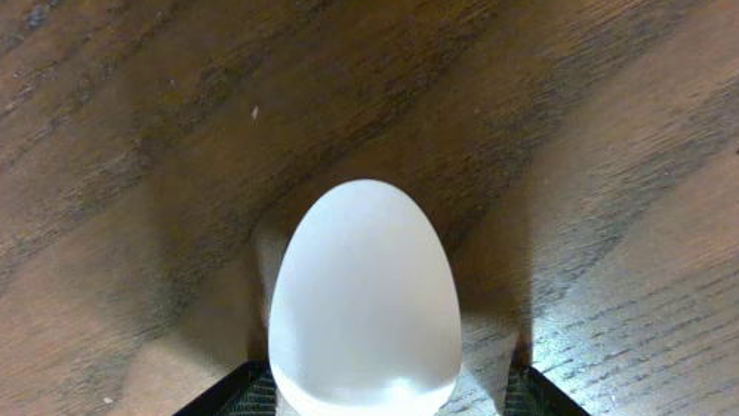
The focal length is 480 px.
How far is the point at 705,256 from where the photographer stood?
3.17 inches

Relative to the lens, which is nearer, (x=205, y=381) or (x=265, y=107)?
(x=265, y=107)

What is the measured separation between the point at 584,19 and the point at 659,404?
77mm

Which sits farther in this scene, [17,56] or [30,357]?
[30,357]

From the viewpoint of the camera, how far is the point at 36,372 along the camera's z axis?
9.7cm

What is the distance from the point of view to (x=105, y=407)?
0.327 feet

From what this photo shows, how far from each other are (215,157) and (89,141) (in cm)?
2.0

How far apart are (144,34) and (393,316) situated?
0.06 m

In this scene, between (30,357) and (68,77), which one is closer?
(68,77)

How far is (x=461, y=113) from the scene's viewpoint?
2.90 inches

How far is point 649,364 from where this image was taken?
8.9 cm

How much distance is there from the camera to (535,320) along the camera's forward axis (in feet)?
0.28

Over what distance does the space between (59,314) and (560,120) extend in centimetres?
9.6

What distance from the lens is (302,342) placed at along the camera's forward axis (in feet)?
0.27

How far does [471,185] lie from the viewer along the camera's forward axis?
0.255 ft

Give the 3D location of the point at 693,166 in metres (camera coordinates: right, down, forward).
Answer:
(0.052, -0.007, 0.075)

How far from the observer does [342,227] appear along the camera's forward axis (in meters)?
0.08

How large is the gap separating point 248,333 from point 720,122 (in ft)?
0.29

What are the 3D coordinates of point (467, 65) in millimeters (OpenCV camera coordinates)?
(14, -21, 71)

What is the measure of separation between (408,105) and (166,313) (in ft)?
0.19

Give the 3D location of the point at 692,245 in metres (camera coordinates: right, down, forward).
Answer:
(0.056, 0.006, 0.080)
